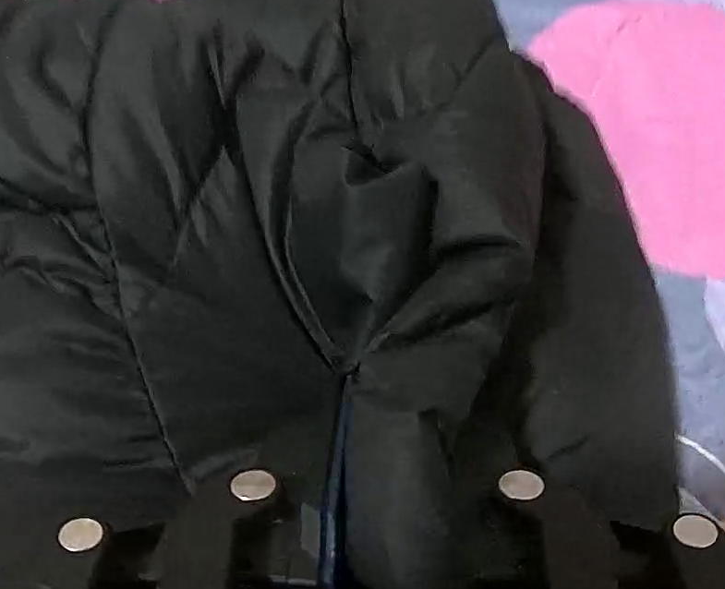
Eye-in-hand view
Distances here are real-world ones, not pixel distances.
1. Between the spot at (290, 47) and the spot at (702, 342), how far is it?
15.1 cm
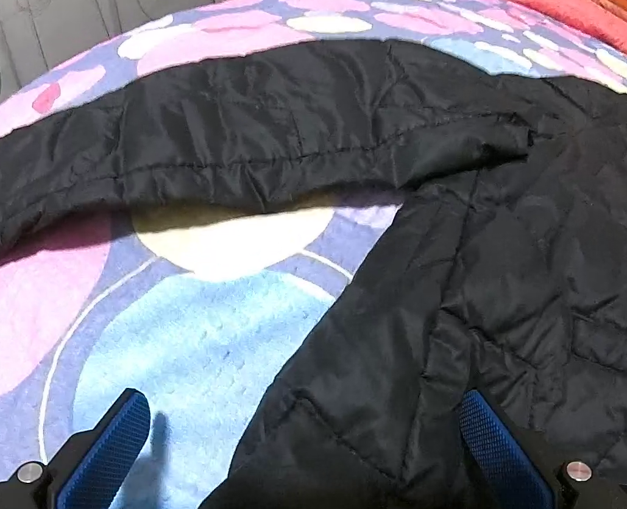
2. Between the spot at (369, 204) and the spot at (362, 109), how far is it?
6.0 cm
